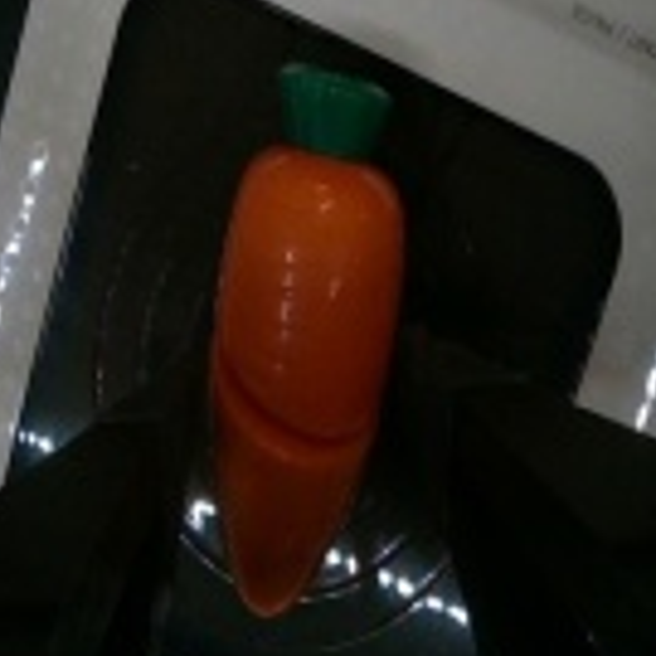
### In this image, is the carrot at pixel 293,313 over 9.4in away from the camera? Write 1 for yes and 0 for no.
0

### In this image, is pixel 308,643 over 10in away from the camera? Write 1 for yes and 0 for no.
0

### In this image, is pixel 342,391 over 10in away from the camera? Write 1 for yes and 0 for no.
0

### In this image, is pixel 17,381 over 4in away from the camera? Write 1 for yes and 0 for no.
1

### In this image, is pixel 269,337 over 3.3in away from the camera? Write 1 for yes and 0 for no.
1

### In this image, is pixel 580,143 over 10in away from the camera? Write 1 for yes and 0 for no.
0

